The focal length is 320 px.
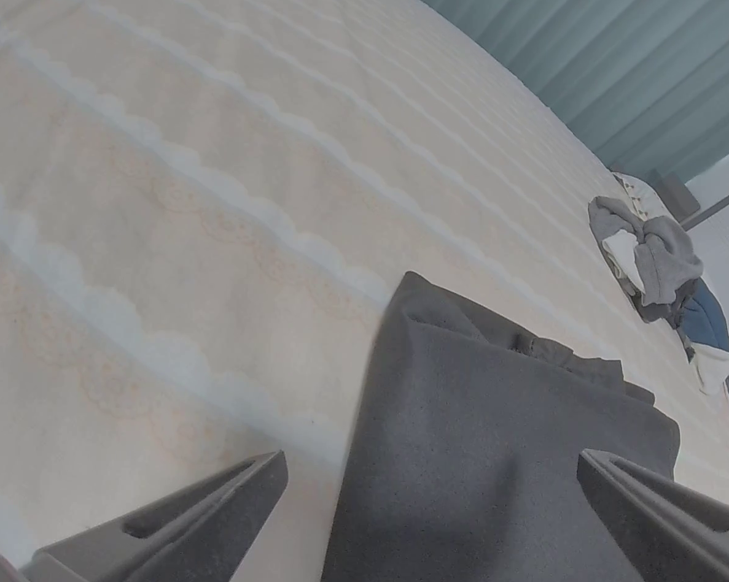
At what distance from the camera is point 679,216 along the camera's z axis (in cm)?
101.2

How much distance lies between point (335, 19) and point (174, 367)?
425 millimetres

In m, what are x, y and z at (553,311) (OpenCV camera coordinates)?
(0.152, 0.016, 0.229)

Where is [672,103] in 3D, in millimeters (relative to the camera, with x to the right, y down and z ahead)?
(1357, -912, 908)

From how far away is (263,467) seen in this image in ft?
0.270

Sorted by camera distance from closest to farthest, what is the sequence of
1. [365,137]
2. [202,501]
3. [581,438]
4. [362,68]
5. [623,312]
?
[202,501]
[581,438]
[365,137]
[362,68]
[623,312]

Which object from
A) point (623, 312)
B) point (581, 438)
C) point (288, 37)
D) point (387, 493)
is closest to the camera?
point (387, 493)

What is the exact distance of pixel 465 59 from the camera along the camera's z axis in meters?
0.586

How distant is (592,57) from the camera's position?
0.955 meters

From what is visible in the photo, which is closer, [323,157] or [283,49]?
[323,157]

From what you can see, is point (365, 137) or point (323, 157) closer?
point (323, 157)

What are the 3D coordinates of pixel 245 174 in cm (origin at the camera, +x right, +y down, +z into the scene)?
(-6.1, -5.8, 15.6)

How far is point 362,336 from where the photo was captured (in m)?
0.141

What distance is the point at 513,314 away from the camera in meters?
0.200

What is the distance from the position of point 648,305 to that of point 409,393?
452 mm

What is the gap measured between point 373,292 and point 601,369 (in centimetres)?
19.4

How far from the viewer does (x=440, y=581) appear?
8.8 cm

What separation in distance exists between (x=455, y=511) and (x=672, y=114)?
1.860 m

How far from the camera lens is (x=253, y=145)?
0.168m

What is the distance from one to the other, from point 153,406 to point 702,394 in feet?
2.710

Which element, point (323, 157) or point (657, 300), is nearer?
point (323, 157)

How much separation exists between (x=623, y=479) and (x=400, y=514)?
0.075 m

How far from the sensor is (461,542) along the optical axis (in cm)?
9.9
